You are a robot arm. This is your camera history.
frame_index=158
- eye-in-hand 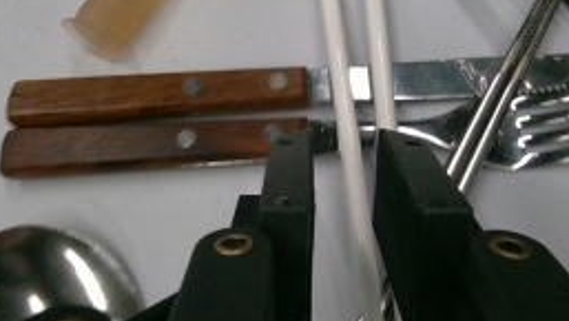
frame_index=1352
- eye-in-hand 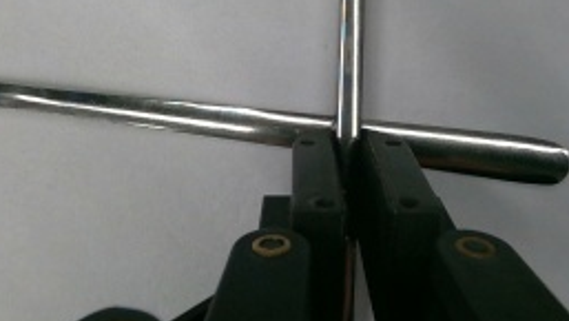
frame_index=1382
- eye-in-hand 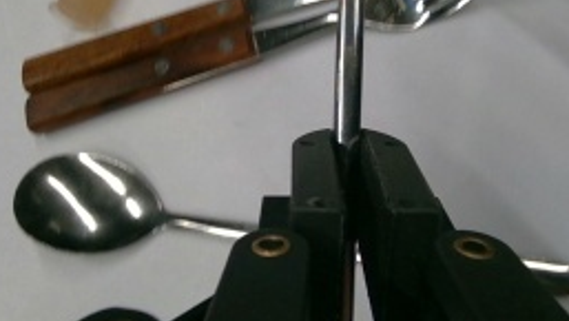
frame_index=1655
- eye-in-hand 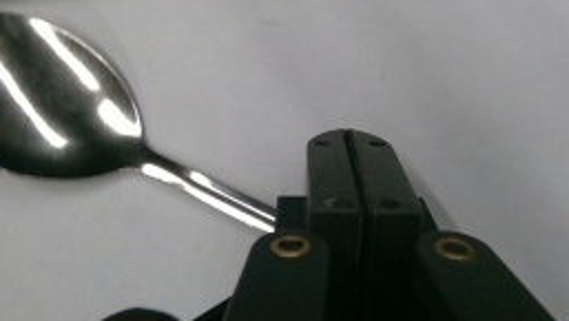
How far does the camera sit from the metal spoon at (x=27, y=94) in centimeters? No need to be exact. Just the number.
11
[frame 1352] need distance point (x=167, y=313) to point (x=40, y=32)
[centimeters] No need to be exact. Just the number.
7
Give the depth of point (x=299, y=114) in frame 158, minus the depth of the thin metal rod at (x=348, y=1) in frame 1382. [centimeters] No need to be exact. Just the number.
6
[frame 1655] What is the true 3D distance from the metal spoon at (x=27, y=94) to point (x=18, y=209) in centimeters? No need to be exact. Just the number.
3
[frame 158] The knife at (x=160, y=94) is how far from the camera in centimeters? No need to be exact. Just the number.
15
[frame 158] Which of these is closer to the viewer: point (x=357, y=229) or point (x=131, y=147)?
point (x=357, y=229)
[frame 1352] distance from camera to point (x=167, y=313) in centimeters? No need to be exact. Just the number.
11
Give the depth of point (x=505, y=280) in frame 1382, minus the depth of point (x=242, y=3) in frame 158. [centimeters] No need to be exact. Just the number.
-12
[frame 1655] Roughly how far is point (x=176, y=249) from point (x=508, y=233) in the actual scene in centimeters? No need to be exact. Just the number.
7
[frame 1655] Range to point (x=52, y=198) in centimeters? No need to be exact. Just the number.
11
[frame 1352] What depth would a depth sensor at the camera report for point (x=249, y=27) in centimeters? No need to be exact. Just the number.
10
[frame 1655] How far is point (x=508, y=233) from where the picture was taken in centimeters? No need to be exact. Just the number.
11
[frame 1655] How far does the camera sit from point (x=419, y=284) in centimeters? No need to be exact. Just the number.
7
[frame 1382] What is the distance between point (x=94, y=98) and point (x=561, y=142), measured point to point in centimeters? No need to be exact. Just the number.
17
